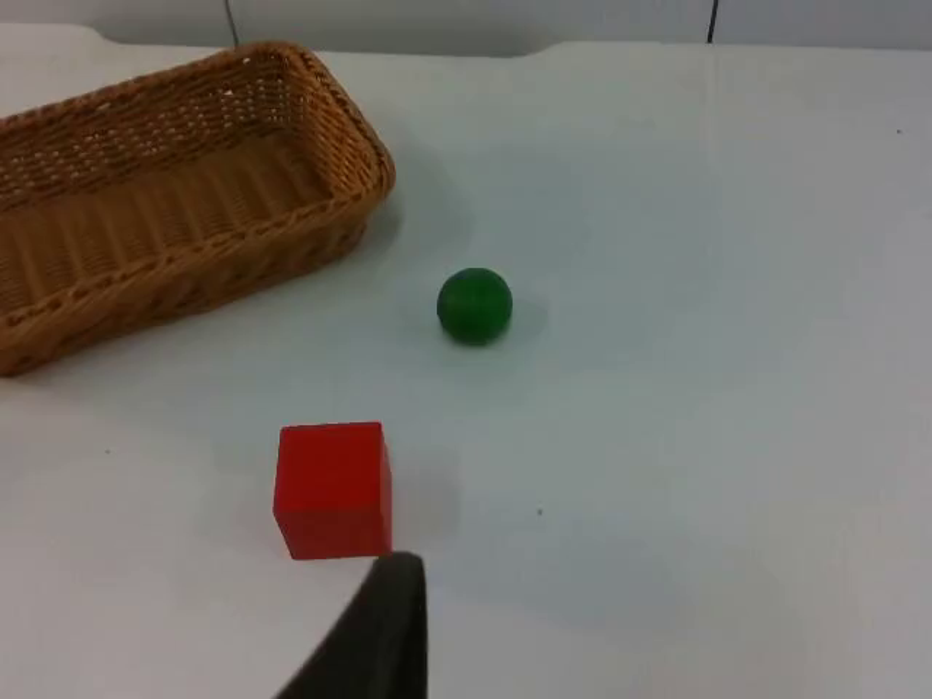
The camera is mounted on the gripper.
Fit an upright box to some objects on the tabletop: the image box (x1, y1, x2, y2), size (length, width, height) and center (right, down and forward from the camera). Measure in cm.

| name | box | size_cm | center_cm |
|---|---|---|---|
| red cube | [274, 422, 392, 559] | [5.0, 4.5, 5.0] | [-6.0, 7.1, 42.6] |
| green ball | [437, 268, 513, 345] | [4.1, 3.2, 3.9] | [0.6, -1.8, 50.8] |

